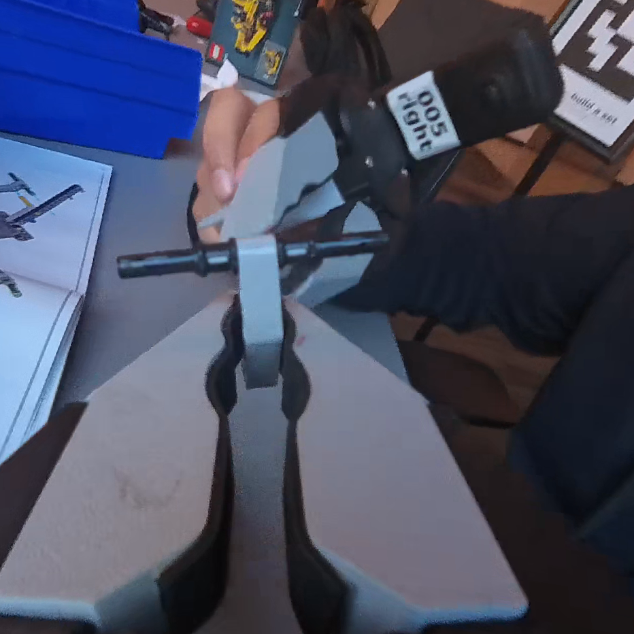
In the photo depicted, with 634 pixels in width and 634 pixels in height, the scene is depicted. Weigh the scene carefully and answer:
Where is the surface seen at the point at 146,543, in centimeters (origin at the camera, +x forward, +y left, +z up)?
(6.7, 2.2, -3.0)

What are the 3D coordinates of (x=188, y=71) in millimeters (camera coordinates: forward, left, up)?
(457, 108, 199)

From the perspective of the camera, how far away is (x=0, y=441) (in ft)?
0.692

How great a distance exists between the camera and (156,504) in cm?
7.3

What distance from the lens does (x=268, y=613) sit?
209mm

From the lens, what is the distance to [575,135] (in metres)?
1.025

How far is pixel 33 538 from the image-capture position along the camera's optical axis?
0.067 meters

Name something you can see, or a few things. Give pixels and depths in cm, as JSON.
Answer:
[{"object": "black axle", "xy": [174, 261], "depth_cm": 11.3}, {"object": "light grey lego beam", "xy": [258, 355], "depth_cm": 11.5}]

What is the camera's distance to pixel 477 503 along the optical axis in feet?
0.256

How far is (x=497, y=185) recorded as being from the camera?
4499 mm

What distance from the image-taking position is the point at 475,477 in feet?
0.270
